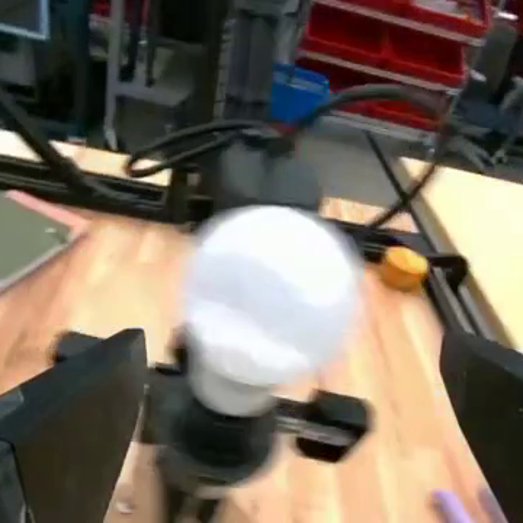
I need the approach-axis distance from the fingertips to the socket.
about 0.051 m
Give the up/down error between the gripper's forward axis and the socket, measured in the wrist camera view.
down: 0.073 m
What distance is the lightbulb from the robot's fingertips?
about 0.026 m
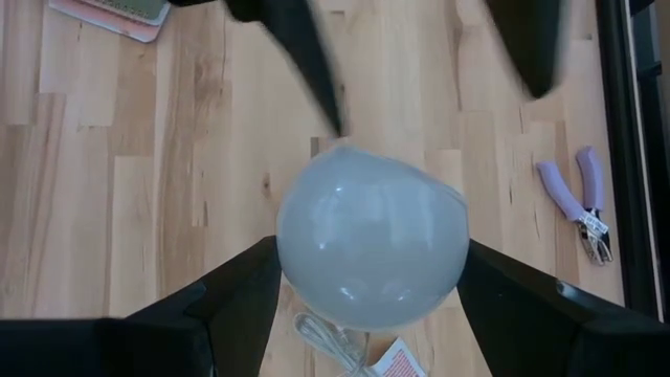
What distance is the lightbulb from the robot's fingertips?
about 0.022 m
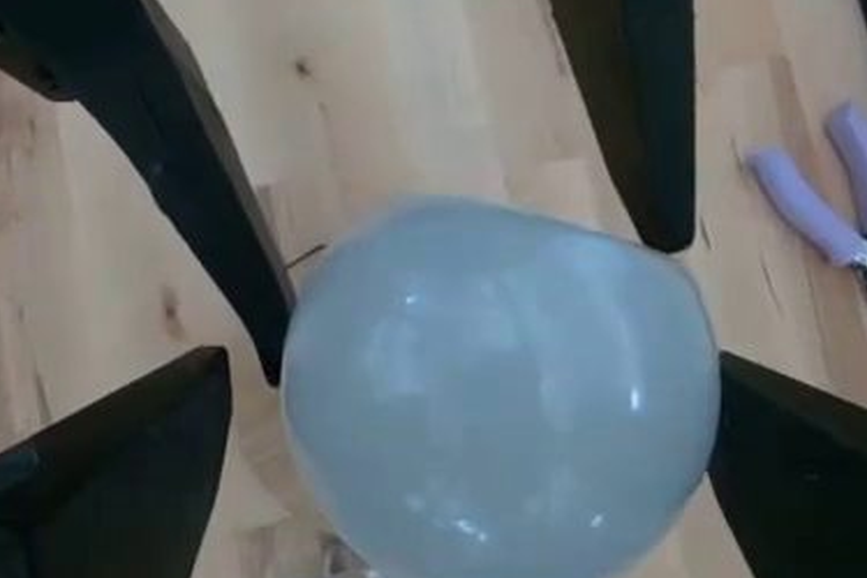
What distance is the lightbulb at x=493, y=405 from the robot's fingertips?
about 0.023 m
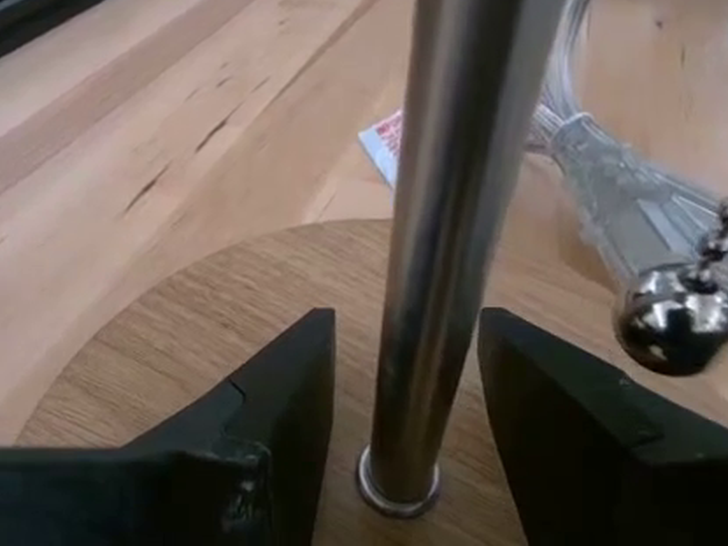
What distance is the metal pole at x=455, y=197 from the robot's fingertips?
about 0.057 m
